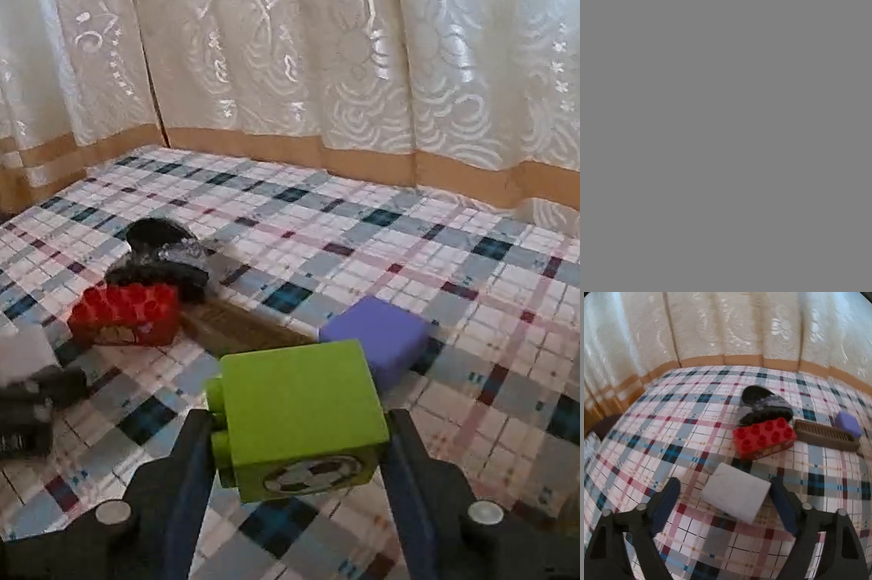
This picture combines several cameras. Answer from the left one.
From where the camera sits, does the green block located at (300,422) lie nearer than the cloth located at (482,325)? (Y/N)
Y
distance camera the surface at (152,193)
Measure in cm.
43.0cm
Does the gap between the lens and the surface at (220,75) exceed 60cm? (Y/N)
N
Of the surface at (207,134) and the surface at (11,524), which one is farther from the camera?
The surface at (207,134)
